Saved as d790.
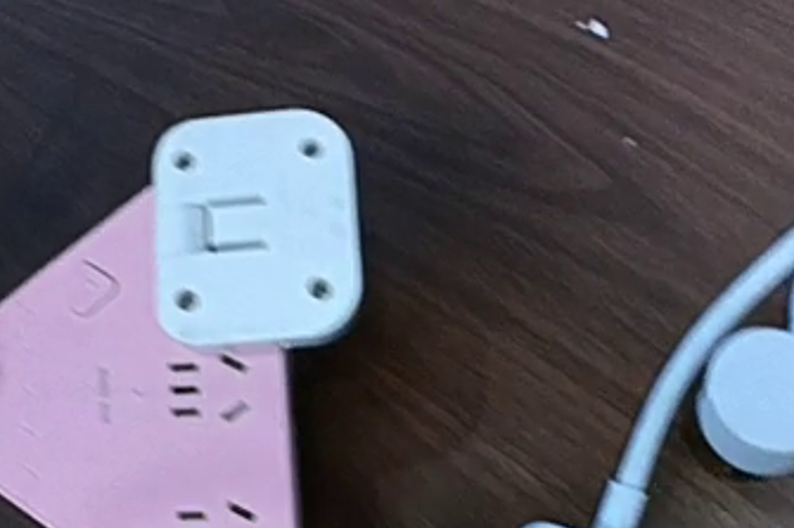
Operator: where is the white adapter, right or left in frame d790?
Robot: left
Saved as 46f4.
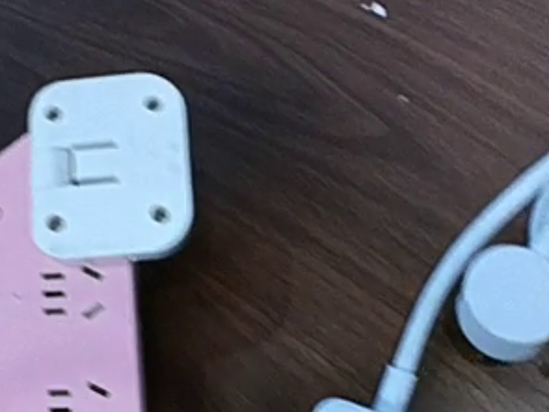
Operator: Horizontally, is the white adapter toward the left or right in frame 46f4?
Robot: left
